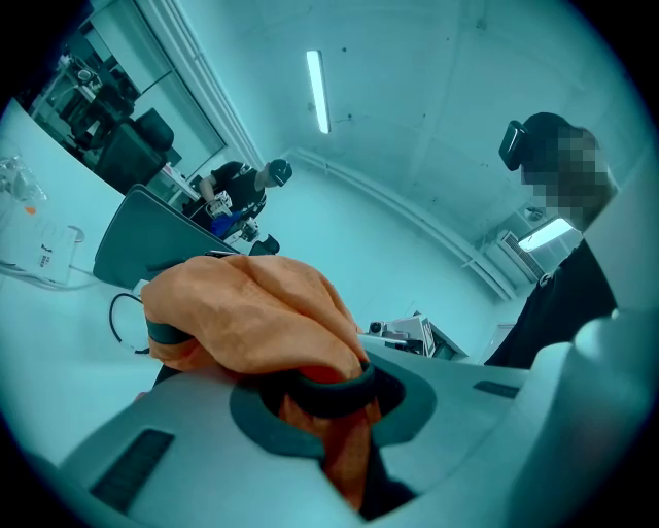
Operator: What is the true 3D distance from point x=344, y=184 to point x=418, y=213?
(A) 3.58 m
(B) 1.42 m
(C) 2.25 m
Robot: B
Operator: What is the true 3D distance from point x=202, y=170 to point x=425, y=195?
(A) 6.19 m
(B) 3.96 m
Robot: B
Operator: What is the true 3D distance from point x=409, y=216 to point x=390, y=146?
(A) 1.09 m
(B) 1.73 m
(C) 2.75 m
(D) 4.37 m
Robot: A
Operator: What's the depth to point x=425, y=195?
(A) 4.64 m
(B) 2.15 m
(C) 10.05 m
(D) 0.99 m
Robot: B
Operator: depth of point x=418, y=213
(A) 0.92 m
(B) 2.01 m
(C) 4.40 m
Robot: B
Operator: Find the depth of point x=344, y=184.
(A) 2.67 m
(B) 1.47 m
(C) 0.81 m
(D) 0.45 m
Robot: A
